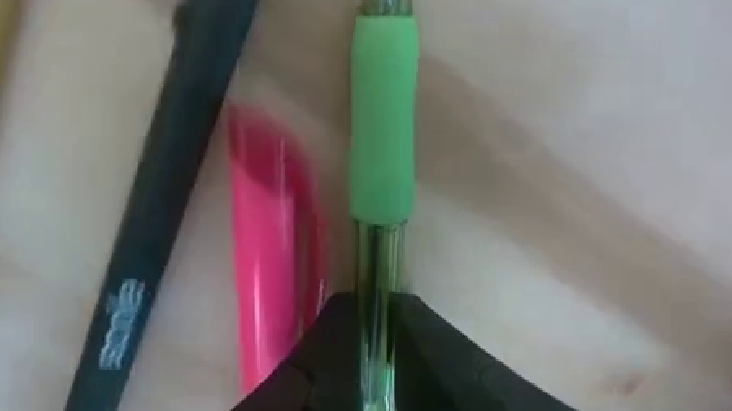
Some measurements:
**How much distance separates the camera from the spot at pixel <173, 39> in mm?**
About 89 mm

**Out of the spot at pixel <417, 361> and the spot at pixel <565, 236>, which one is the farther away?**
The spot at pixel <565, 236>

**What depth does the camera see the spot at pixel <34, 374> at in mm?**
About 104 mm

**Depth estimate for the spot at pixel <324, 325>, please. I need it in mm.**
About 88 mm

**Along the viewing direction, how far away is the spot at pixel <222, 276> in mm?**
About 104 mm

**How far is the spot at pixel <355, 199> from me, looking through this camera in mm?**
About 95 mm

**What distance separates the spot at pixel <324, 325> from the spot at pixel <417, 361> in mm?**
About 18 mm

